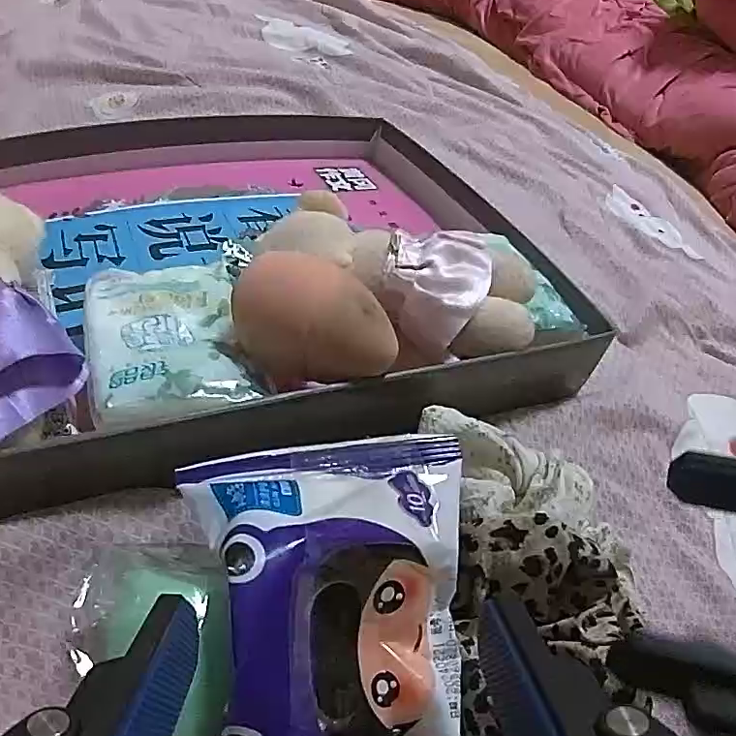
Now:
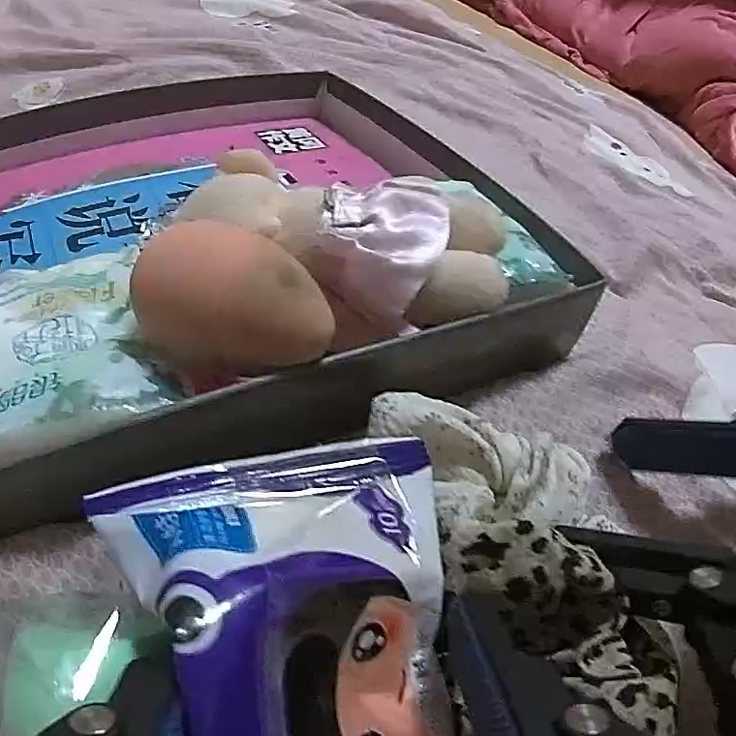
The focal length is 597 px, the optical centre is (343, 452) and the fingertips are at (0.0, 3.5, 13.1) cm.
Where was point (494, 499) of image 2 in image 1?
[515, 497]
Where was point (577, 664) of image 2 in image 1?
[577, 630]
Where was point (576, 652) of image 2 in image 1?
[576, 620]
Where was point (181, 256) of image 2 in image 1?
[279, 281]
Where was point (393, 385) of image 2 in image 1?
[438, 401]
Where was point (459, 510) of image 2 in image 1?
[488, 502]
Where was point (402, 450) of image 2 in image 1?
[436, 446]
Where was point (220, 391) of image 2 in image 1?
[301, 392]
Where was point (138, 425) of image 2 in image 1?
[235, 412]
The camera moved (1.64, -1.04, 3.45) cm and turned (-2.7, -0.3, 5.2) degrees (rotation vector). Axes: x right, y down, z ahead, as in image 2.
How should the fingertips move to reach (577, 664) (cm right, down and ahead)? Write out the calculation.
Match in image 1: (577, 630)
Lens distortion: significant, but it mostly cancels in the depth
Without the rotation = (577, 630) rotated by (2.7, 0.3, -5.2) degrees = (592, 578)
Shift in y = 578 - 664 = -86 px
Pixels from centre = 578 - 452 = 126 px
Depth = (focal length × move down - pixels from centre × move ahead) / shift = (597 × (-1.04) - 126 × 3.45) / (-86) = (-620.88 - 434.7) / (-86) = -1055.58 / (-86) = 12.3 cm
Right of the camera ≈ 5.4 cm
Down from the camera ≈ 4.9 cm
Offset = (right, down, depth) - fingertips = (5.4, 4.9, 12.3) - (0.0, 3.5, 13.1) = (5.4, 1.4, -0.8) cm
Between the fingers? no
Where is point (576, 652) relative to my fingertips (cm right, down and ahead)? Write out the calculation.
Match in image 1: (576, 620)
Lens distortion: significant, but it mostly cancels in the depth
Without the rotation = (576, 620) rotated by (2.7, 0.3, -5.2) degrees = (590, 569)
Shift in y = 569 - 652 = -83 px
Pixels from centre = 569 - 452 = 117 px
Depth = (focal length × move down - pixels from centre × move ahead) / shift = (597 × (-1.04) - 117 × 3.45) / (-83) = (-620.88 - 403.65) / (-83) = -1024.53 / (-83) = 12.3 cm
Right of the camera ≈ 5.3 cm
Down from the camera ≈ 4.6 cm
Offset = (right, down, depth) - fingertips = (5.3, 4.6, 12.3) - (0.0, 3.5, 13.1) = (5.3, 1.1, -0.8) cm
Between the fingers? no
